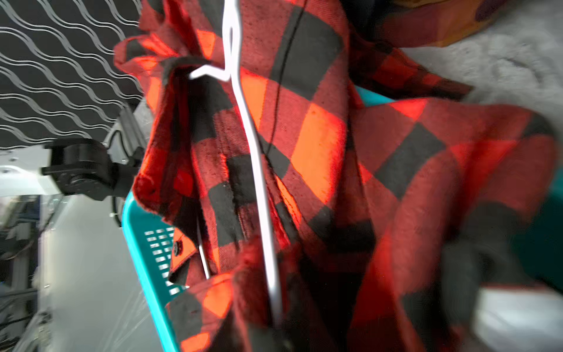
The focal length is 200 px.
1. Of the two, the spot at (84,246) and the spot at (295,153), which is closest to the camera?
spot at (295,153)
2. camera to the spot at (216,89) distance pls
(in m) Leave out the unit.
0.137
3. Which is nearer to us in this shot, the spot at (310,105) or the spot at (79,303)?
spot at (310,105)
4. Range to the spot at (436,156) in m? Leave out the unit.
0.081
5. How far off is the spot at (436,156) from the spot at (79,303) in m? Leave out the unit.
0.722
6. Checking: how far is the spot at (216,89) from the spot at (84,246) in m? Leave out the unit.
0.638
7. How far would I have to move to get from the spot at (437,50) to the spot at (295,153) in a straight line in m? Leave out the unit.
0.227
